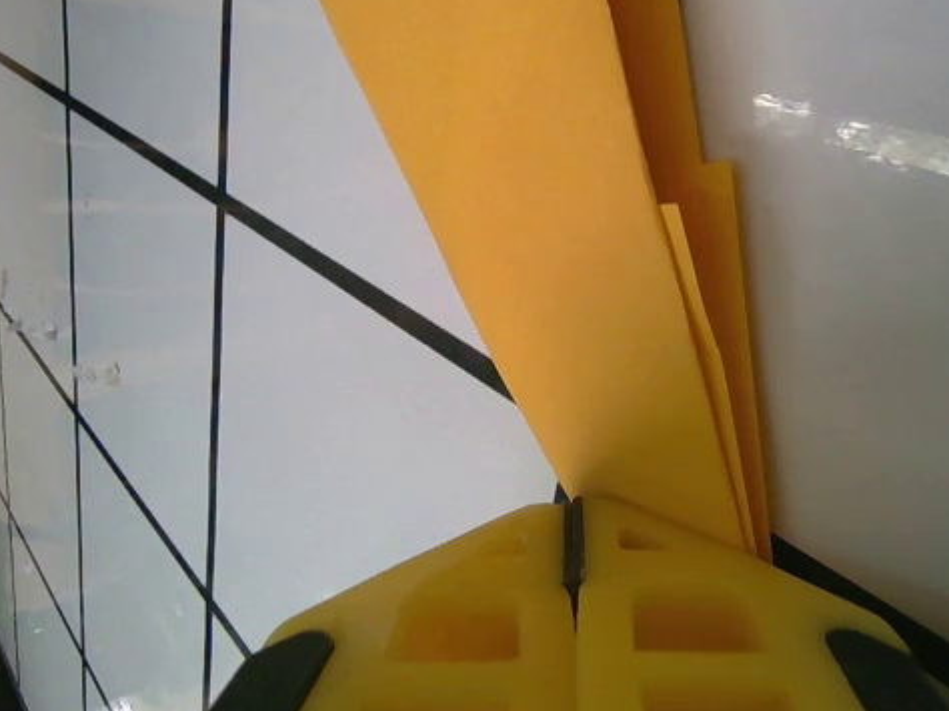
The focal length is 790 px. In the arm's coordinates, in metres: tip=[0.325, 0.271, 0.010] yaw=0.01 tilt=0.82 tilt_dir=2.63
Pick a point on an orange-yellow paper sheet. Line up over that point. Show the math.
Orange-yellow paper sheet: pixel (517, 59)
Going straight down, the gripper lands at: (599, 537)
Offset right in the picture ≈ -0.004 m
Offset up in the picture ≈ 0.056 m
Picture right, in the arm's axes = (cos(yaw), sin(yaw)) = (cos(0.01), sin(0.01)) = (1.000, 0.010)
Picture up, in the arm's axes = (-sin(yaw), cos(yaw)) = (-0.010, 1.000)
Move = offset right * picture right + offset up * picture up = -0.004 * (1.000, 0.010) + 0.056 * (-0.010, 1.000) = (-0.005, 0.056) m
Target = tip + move = (0.325, 0.271) + (-0.005, 0.056) = (0.320, 0.327) m
Length of the move = sqrt((-0.005)^2 + 0.056^2) = 0.056 m
Lined up already (within 0.02 m)? 0.056 >= 0.02, so no
